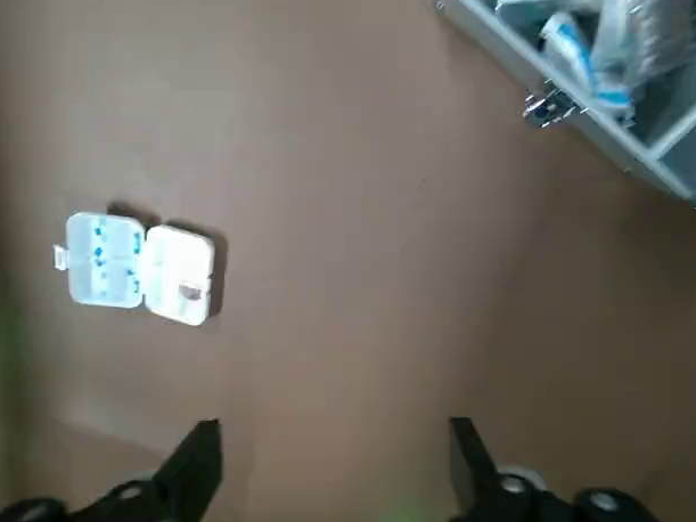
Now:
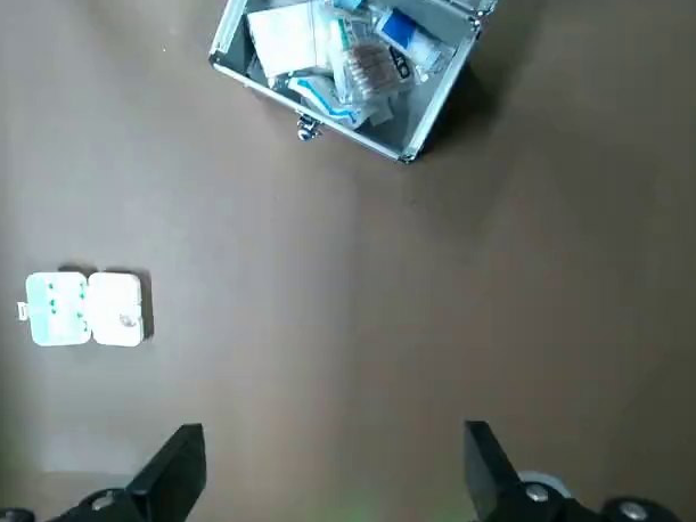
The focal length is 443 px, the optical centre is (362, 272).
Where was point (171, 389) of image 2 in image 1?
[231, 378]
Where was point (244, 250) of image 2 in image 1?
[363, 238]
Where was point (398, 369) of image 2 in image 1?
[520, 421]
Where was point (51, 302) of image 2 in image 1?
[97, 251]
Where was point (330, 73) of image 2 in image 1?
[591, 13]
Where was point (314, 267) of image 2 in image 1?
[453, 281]
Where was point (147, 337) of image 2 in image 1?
[211, 316]
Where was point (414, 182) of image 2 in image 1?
[637, 203]
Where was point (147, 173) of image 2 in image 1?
[249, 105]
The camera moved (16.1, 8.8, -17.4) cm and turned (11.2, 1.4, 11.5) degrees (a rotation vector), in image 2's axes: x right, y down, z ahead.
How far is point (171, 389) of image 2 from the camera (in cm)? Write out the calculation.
Match in image 1: (231, 378)
Lens distortion: small
Corrected for the turn = (231, 378) rotated by (-11.2, -1.4, -11.5) degrees = (244, 504)
Parallax in y = 504 - 389 = 115 px
Pixels from centre = 504 - 272 = 232 px
Depth = (focal length * move down - pixels from centre * move ahead) / parallax = (443 * 8.8 - 232 * (-17.4)) / 115 = (3898.4 - (-4036.8)) / 115 = 7935.2 / 115 = 69.0 cm
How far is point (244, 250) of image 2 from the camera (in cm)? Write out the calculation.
Match in image 1: (363, 238)
Lens distortion: small
Corrected for the turn = (363, 238) rotated by (-11.2, -1.4, -11.5) degrees = (354, 326)
Parallax in x = 354 - 244 = 110 px
Pixels from centre = 354 - 362 = -8 px
Depth = (focal length * move right - pixels from centre * move ahead) / parallax = (443 * 16.1 - (-8) * (-17.4)) / 110 = (7132.3 - 139.2) / 110 = 6993.1 / 110 = 63.6 cm
